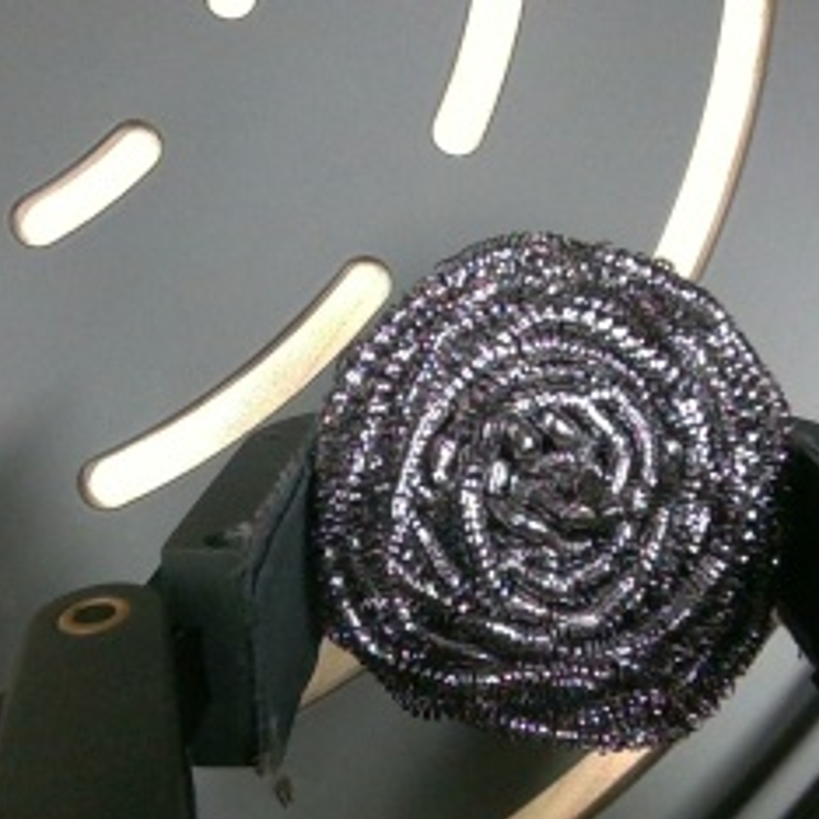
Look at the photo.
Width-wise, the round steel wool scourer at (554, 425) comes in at 5.3 cm.
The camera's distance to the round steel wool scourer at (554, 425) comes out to 8.3 cm.
